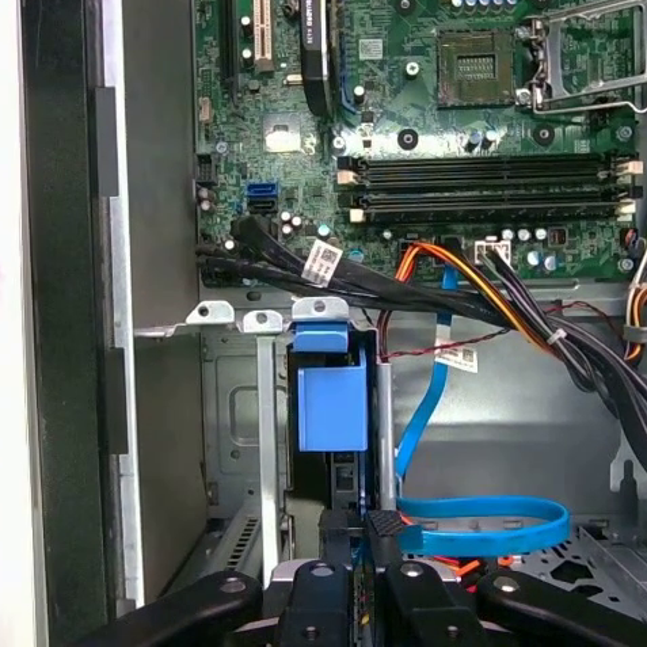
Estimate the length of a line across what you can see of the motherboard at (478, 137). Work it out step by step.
Physical size: about 24.5 cm
Edge pixels: (197, 137), (635, 137)
Size in pixels = 635 - 197 = 438 px
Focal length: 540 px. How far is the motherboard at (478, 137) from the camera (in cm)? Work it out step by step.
Depth = focal length * physical size / size in pixels = 540 * 24.5 / 438 = 30.2 cm
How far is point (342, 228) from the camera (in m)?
0.303
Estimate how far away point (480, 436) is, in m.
0.323
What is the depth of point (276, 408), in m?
0.171
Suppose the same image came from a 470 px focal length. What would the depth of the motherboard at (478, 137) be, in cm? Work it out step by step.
Depth = focal length * physical size / size in pixels = 470 * 24.5 / 438 = 26.3 cm
